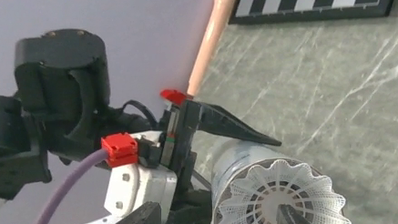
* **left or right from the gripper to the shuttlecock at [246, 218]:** Right
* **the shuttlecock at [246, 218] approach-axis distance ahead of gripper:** 2.4 centimeters
